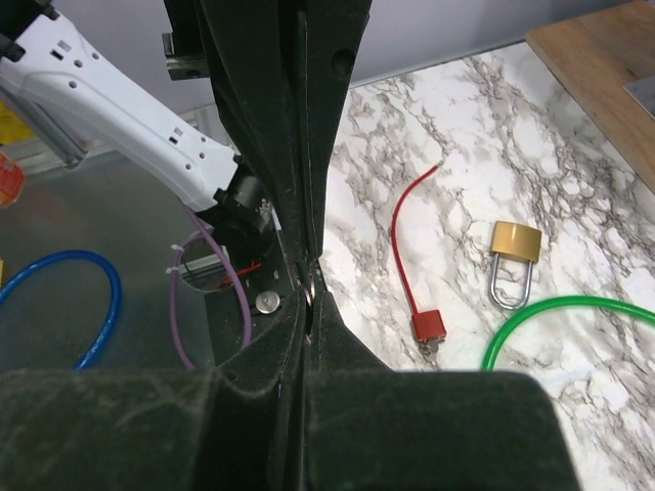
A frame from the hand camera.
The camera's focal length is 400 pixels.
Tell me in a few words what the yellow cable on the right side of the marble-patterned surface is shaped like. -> It's green, not yellow, and curved.
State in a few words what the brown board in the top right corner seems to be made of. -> Wood, or a wood-look laminate
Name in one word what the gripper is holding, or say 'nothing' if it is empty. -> Nothing
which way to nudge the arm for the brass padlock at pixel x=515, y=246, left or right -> right
